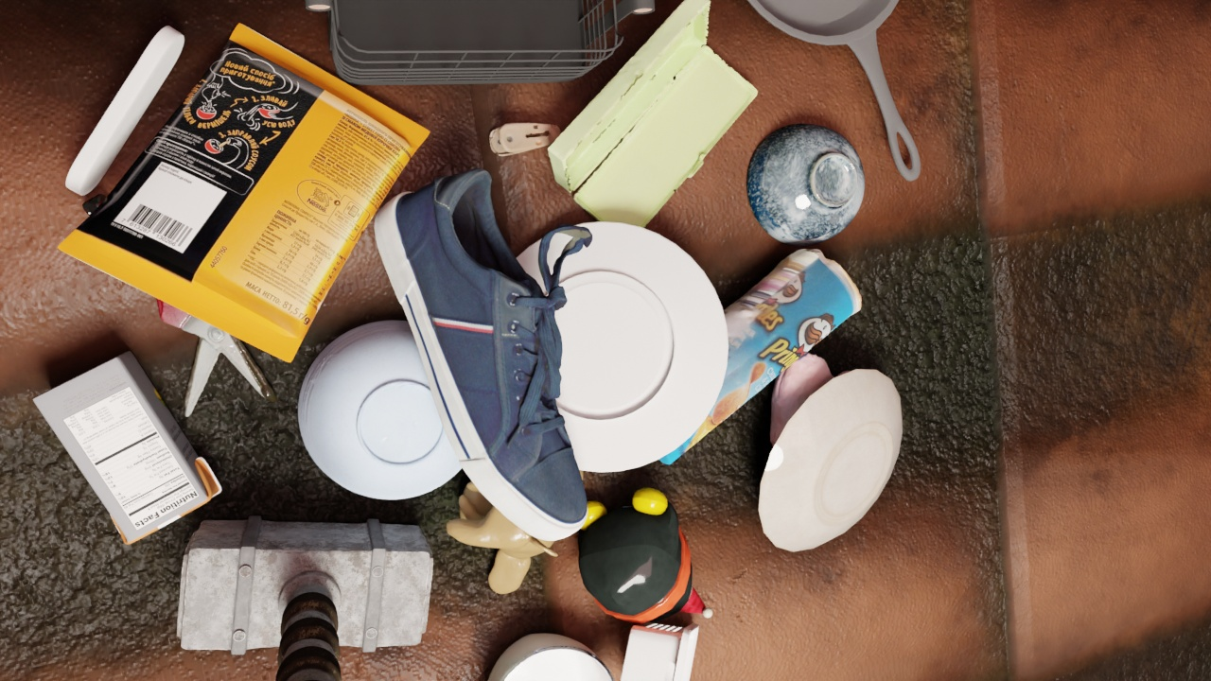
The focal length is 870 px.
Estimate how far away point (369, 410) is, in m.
0.648
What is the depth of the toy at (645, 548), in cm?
75.7
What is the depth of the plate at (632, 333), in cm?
71.7
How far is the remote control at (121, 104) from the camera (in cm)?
62.1
